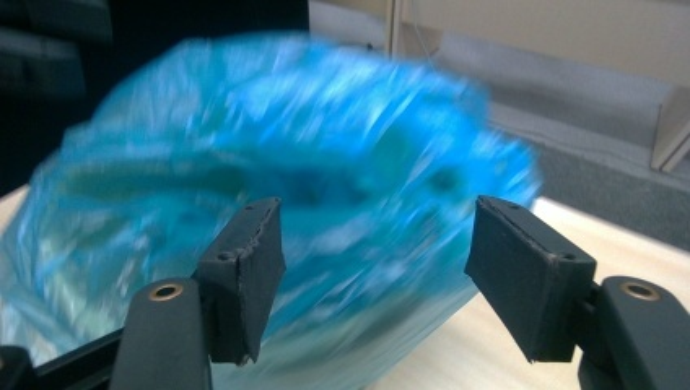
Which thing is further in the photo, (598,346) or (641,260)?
(641,260)

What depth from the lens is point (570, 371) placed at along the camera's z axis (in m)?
0.296

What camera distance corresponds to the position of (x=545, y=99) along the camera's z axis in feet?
5.605

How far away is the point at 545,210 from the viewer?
0.414 m

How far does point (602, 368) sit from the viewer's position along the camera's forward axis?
0.198 feet

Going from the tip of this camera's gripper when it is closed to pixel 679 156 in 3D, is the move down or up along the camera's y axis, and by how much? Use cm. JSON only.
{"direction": "up", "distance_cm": 14.7}

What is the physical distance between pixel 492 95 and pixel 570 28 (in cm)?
50.5

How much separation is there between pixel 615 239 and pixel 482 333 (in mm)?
199

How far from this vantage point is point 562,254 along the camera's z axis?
0.224 ft

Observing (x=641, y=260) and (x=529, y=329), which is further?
(x=641, y=260)

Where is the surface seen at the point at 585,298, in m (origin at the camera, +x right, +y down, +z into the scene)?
(0.047, 0.020, 0.068)

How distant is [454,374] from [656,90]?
214.3cm

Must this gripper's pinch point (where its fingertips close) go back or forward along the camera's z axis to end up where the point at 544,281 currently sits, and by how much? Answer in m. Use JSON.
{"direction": "back", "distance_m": 0.044}

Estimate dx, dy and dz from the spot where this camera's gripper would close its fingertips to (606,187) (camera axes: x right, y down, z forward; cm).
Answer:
(96.4, -3.4, 119.2)

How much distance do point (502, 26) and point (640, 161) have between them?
769mm

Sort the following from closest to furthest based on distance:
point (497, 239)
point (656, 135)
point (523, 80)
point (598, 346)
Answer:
point (598, 346)
point (497, 239)
point (656, 135)
point (523, 80)

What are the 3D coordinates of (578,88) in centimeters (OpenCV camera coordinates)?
(117.7, -53.6, 176.5)

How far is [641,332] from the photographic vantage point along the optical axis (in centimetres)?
5.4

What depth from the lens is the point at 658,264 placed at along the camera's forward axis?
0.362 m

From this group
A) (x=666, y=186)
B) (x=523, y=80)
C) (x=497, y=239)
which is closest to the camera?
(x=497, y=239)

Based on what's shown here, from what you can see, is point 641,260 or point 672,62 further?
point 672,62

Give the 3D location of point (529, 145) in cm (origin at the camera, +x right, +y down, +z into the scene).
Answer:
(78.0, -20.9, 148.2)

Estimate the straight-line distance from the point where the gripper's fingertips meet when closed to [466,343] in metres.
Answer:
0.258

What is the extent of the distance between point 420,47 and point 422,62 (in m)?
0.107

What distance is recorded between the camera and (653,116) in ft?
5.229

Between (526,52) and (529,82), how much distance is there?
327 millimetres

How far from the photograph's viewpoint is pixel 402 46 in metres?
1.723
